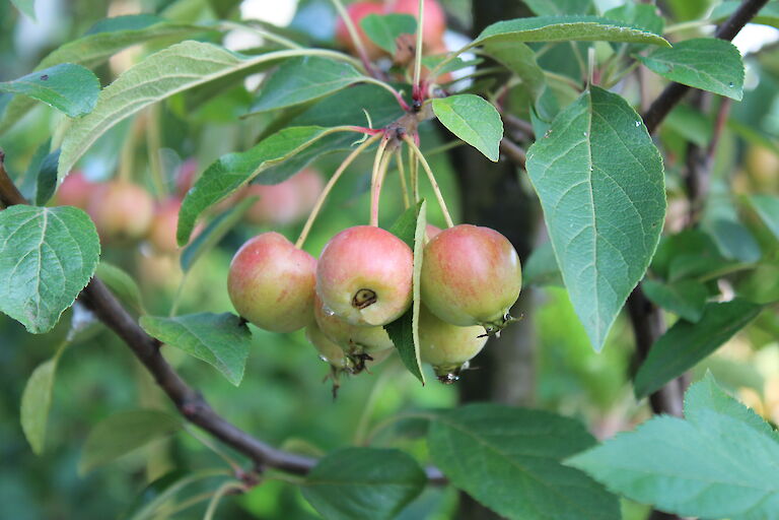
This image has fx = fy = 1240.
Input: What is the longest measurement of the fruit stem at [330, 188]?
[a] 4.3cm [b] 6.1cm [c] 8.6cm [d] 3.0cm
Output: [a] 4.3cm
Input: width of the fruit stem at [330, 188]?
Output: 0.2cm
Input: Estimate the distance between the camera and the green leaf at [156, 87].
[a] 39.3cm [b] 65.8cm
Output: [a] 39.3cm
Input: Give me the width of the unripe crabapple at [471, 276], please.
[a] 0.9cm [b] 5.4cm [c] 3.0cm [d] 1.6cm
Output: [c] 3.0cm
Input: Compute the real length of the green leaf at [156, 87].
[a] 14.7cm [b] 8.0cm
Output: [b] 8.0cm
Input: What's the physical length of the crabapple cluster at [379, 291]?
[a] 8.4cm [b] 17.9cm
Output: [a] 8.4cm
